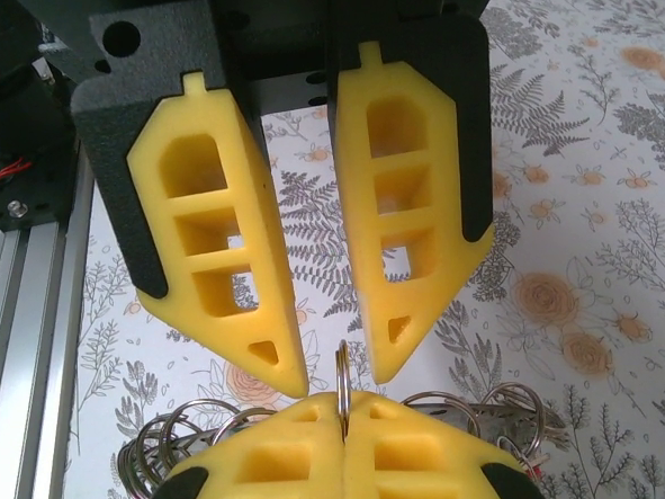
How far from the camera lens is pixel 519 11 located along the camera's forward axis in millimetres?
509

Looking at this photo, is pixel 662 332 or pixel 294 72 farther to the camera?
pixel 662 332

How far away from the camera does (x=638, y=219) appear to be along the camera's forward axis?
0.326m

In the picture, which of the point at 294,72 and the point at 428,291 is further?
the point at 294,72

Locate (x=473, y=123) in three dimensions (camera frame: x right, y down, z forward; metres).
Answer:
(0.025, -0.023, 0.079)

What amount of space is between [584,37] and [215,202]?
0.540 meters

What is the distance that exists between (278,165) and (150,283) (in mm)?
307

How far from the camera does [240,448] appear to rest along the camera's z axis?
0.069 metres

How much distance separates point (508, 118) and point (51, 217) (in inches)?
15.71

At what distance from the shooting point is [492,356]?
0.890 feet

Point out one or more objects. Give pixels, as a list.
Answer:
- thin metal split ring [341, 364]

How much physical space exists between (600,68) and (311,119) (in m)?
0.301

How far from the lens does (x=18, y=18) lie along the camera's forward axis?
0.311 meters

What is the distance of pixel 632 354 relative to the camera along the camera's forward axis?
26.7 cm

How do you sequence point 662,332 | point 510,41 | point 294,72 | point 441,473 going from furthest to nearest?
point 510,41, point 662,332, point 294,72, point 441,473

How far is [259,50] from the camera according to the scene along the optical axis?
0.099m

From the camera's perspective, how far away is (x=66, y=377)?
0.908ft

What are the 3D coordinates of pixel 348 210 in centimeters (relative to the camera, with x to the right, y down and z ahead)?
(0.3, -0.8, 8.4)
